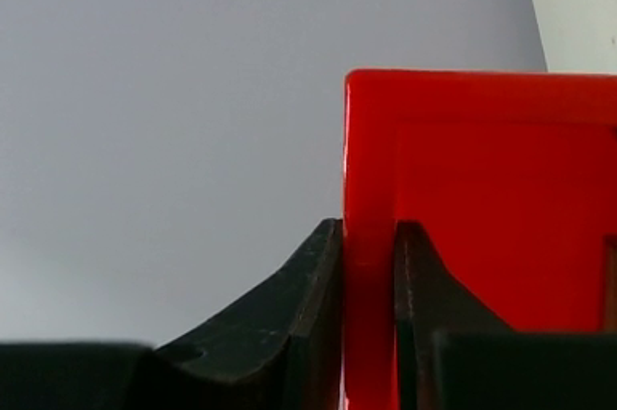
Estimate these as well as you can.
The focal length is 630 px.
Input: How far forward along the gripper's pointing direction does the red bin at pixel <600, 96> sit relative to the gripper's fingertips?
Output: 0.6 centimeters
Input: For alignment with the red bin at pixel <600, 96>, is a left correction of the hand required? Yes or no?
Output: no
